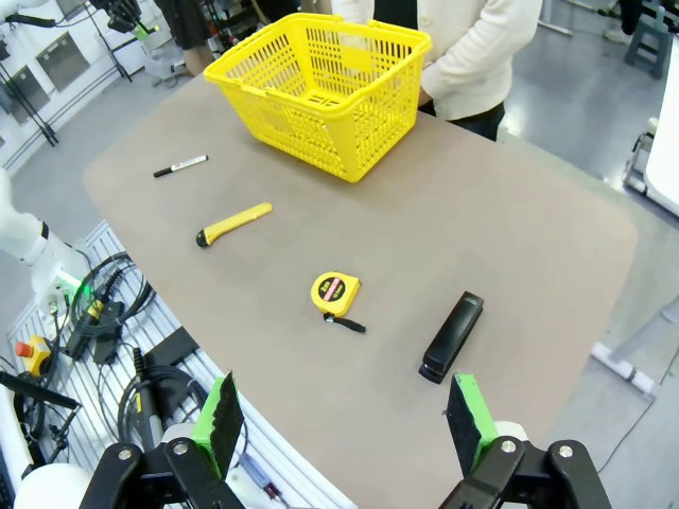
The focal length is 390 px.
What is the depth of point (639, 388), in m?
1.113
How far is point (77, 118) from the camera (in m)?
3.261
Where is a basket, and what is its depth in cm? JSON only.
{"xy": [321, 87], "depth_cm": 79.3}
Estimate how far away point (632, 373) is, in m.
1.137
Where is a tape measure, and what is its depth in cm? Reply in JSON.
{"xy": [333, 291], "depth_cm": 52.9}
